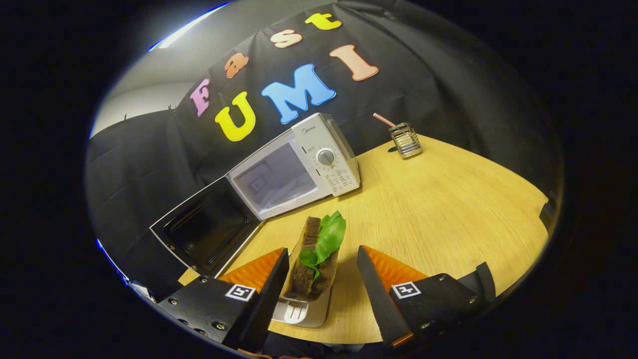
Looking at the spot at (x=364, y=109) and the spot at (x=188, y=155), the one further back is the spot at (x=188, y=155).
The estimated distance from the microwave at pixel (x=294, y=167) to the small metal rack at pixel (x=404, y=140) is three hundred sixty-one millimetres.
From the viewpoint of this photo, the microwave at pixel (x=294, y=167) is four hundred seventy-two millimetres away.
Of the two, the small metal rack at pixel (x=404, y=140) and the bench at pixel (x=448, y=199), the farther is the small metal rack.
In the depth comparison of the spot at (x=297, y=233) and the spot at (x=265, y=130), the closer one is the spot at (x=297, y=233).
